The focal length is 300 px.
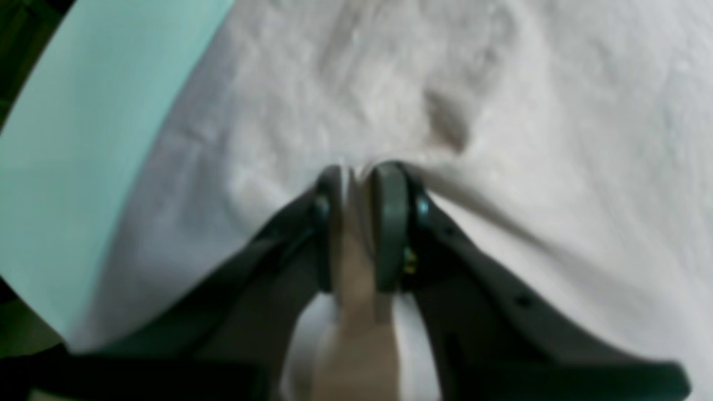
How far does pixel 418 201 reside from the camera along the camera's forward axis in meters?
0.095

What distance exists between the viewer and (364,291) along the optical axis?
12.1cm

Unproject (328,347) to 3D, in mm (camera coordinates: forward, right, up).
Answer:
(124, -14, -59)

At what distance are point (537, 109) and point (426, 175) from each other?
5.5 centimetres

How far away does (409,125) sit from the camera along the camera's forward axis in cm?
12.9

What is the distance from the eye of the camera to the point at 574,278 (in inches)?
5.02

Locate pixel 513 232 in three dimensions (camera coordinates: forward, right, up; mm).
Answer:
(128, 64, -12)

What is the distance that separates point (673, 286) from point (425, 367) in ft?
0.366

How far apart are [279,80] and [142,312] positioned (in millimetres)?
119

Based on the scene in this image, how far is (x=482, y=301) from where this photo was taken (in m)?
0.065

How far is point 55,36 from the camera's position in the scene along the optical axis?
0.130 m

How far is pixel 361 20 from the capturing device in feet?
0.416

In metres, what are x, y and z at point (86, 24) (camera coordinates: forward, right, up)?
(0.130, -0.121, 0.078)

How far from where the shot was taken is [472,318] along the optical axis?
0.068 meters

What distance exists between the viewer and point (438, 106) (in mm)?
128

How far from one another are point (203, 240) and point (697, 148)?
21.5 centimetres

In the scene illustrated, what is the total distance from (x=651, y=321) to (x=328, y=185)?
0.149 metres

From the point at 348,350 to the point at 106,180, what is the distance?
0.129 meters
